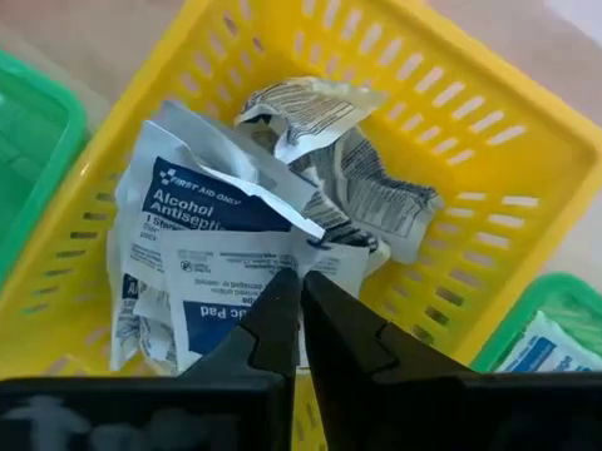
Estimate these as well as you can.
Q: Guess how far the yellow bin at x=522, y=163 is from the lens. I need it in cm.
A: 12.8
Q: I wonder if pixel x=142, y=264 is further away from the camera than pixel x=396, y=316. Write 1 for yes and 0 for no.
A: 0
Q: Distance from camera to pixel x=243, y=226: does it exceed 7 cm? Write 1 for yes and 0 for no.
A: 1
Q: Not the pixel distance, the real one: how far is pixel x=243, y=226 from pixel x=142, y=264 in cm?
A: 3.6
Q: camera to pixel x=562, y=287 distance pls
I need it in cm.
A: 11.2
